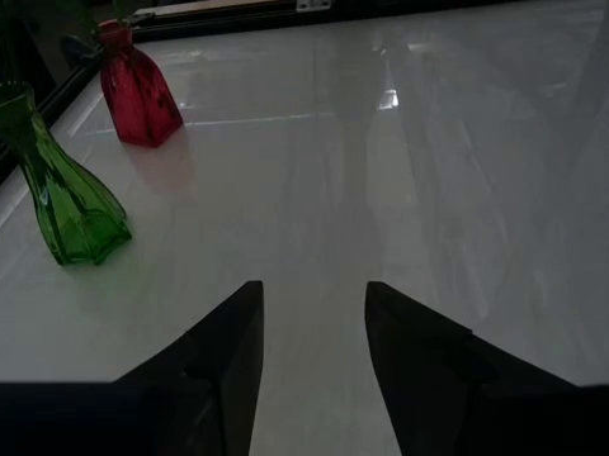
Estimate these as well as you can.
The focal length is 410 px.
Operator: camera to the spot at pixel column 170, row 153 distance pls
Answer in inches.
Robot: 15.8 in, roughly.
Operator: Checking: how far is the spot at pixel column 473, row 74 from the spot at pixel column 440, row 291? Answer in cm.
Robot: approx 29.7 cm
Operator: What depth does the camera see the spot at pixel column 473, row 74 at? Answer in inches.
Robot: I'd say 17.8 in.
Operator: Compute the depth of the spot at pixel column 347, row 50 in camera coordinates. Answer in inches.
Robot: 20.8 in from the camera.
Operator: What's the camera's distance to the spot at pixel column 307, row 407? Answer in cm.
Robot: It's about 21.8 cm away.
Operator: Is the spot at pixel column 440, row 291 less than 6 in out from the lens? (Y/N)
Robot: N
